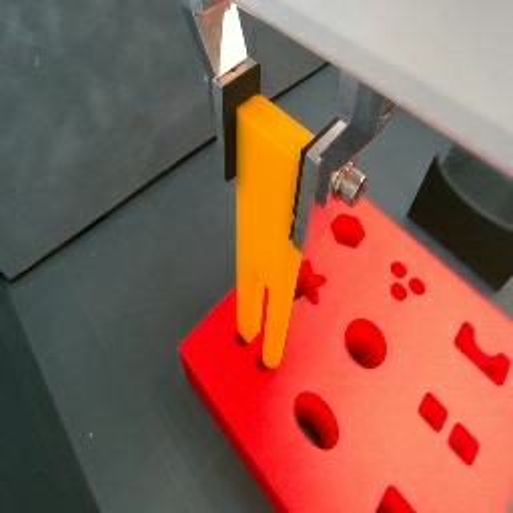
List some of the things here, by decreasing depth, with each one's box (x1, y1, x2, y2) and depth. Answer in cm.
1. black plastic part: [409, 146, 513, 291]; 34.4 cm
2. red block with holes: [180, 200, 513, 513]; 24.9 cm
3. black plastic part: [222, 62, 261, 180]; 14.0 cm

